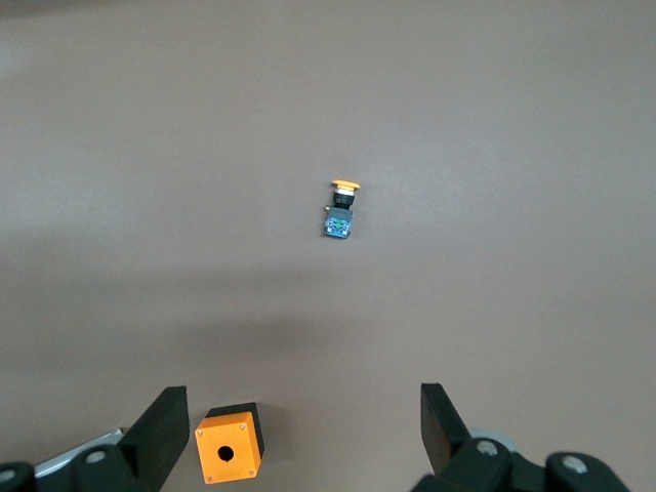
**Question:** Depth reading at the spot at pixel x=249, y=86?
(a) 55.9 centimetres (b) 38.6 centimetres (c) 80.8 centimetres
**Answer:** a

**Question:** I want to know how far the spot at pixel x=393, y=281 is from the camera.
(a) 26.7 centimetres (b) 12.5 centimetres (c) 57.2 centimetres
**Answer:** c

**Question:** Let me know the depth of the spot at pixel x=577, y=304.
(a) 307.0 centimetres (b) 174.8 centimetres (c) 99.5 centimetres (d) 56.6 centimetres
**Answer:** d

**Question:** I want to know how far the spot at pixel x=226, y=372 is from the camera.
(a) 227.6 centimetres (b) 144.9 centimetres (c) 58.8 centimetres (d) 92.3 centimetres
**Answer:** c

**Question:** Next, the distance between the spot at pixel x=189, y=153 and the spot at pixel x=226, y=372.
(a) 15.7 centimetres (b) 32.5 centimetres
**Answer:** b

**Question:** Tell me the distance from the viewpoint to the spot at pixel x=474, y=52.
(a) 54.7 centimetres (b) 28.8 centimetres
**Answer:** a

